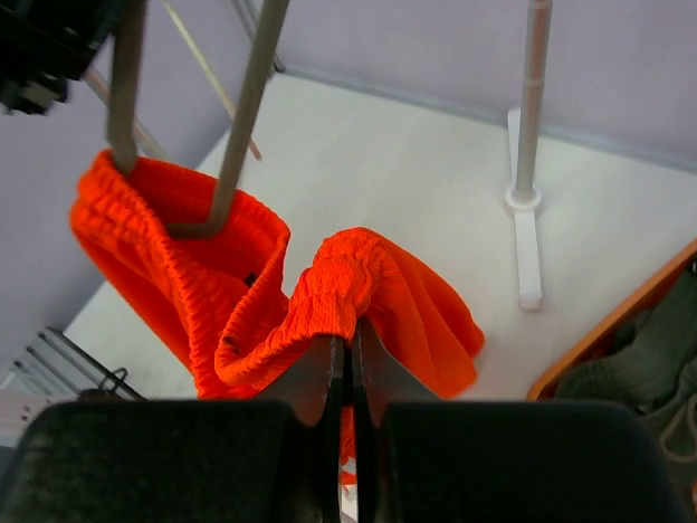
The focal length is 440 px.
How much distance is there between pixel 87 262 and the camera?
2.721 feet

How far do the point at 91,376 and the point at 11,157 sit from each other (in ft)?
1.202

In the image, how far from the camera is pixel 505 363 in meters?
0.591

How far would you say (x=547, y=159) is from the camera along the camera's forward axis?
727 mm

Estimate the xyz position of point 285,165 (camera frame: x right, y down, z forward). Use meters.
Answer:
(-0.124, -0.187, 0.862)

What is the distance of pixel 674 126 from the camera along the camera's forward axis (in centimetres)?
63.5

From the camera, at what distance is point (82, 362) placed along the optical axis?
2.466 ft

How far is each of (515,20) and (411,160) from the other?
0.877 feet

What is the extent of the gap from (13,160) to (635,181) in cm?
95.5

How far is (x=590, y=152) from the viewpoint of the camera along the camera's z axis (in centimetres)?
71.4

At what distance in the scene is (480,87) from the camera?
0.768 metres

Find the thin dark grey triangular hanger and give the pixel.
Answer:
(245, 114)

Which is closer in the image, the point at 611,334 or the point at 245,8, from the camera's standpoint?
the point at 611,334

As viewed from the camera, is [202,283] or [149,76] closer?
[202,283]

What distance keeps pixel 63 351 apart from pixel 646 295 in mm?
886

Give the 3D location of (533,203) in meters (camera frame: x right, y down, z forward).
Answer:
(0.282, -0.088, 0.663)

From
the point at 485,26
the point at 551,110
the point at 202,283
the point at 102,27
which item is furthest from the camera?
the point at 551,110

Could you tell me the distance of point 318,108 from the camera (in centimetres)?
91.6
